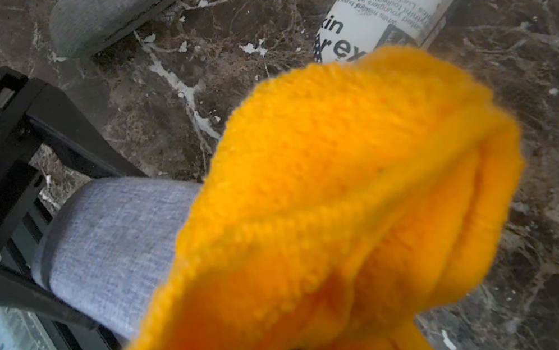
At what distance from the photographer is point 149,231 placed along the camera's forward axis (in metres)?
0.15

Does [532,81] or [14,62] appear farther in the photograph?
[14,62]

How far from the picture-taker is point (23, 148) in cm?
19.7

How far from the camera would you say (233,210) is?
0.08 metres

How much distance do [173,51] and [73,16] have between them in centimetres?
9.8

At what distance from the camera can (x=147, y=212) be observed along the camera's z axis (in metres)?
0.16

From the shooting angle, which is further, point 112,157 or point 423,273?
point 112,157

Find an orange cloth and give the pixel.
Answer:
[334, 235]

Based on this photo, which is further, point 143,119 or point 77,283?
point 143,119

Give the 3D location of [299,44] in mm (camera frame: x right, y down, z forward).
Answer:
(14, -91, 274)

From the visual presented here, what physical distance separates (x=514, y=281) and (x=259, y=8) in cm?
23.2

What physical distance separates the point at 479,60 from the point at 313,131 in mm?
198

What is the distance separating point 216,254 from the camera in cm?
7.8

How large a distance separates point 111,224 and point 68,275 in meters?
0.03

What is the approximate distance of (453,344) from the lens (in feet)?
0.77

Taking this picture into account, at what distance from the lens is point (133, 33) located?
328 mm

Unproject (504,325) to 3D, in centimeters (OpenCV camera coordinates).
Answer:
(11.6, 7.1, 22.7)

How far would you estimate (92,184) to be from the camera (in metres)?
0.20
